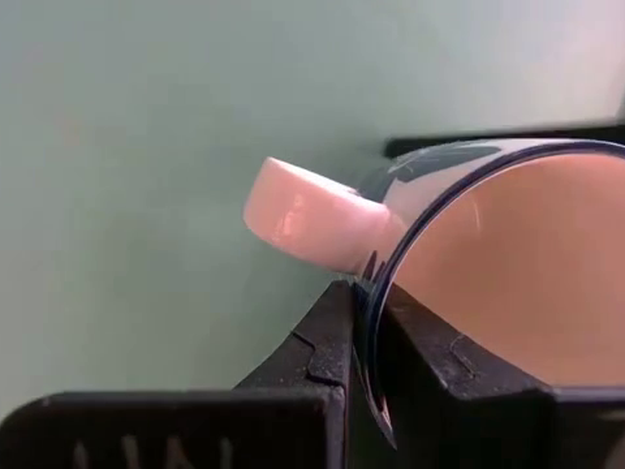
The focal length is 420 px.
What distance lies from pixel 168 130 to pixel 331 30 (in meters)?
0.11

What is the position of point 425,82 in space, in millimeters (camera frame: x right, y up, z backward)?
(75, 100, -274)

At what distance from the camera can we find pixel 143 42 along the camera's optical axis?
0.715 ft

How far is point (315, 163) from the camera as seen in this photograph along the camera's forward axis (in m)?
0.26

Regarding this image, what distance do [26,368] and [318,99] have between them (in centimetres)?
21.9

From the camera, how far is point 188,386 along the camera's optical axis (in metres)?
0.26

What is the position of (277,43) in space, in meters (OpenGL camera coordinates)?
(-0.019, 0.108, -0.239)

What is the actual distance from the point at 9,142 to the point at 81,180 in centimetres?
3.4

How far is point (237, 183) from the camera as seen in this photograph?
0.25 meters

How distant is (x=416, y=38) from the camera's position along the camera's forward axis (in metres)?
0.27

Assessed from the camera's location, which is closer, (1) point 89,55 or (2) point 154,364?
(1) point 89,55

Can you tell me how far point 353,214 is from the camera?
0.339ft

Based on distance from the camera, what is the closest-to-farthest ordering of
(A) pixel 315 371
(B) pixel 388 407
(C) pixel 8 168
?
(A) pixel 315 371 → (B) pixel 388 407 → (C) pixel 8 168

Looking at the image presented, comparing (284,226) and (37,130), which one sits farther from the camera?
(37,130)

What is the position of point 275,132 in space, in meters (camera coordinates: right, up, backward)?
(-0.021, 0.060, -0.249)

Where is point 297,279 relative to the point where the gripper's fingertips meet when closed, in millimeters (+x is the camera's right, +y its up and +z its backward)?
(-26, -10, -164)

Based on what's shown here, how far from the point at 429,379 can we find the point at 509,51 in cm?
29.9

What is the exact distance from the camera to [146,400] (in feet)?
0.11

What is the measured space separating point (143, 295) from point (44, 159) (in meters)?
0.09

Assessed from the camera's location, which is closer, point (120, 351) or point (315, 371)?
point (315, 371)

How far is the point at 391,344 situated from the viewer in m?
0.09

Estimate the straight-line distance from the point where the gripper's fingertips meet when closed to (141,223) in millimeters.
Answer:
169

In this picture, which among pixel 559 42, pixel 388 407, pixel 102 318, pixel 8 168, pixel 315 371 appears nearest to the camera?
pixel 315 371

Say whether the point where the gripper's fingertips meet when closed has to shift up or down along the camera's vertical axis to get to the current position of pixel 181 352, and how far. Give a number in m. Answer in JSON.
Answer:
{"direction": "down", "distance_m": 0.052}

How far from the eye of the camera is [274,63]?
24.1 centimetres

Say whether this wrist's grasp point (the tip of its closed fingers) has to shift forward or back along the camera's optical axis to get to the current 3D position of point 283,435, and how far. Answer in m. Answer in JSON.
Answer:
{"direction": "back", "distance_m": 0.074}

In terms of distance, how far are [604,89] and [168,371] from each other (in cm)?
39.0
